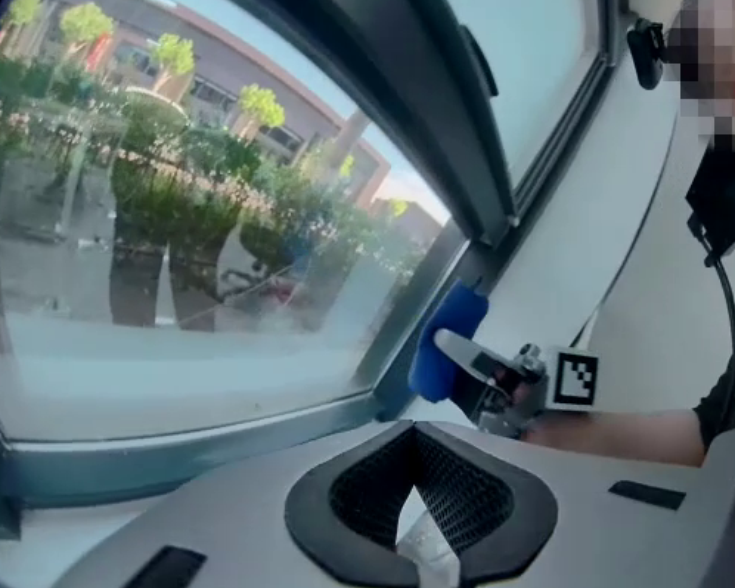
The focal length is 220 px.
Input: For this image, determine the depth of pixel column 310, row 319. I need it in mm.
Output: 481 mm
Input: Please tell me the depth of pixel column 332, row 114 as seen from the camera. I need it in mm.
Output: 258 mm
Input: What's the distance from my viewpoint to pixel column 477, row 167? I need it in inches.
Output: 12 in
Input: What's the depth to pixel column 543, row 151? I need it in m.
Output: 0.42 m
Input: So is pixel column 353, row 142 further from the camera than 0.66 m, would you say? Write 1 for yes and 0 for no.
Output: 0
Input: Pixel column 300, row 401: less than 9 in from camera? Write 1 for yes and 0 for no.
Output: 0
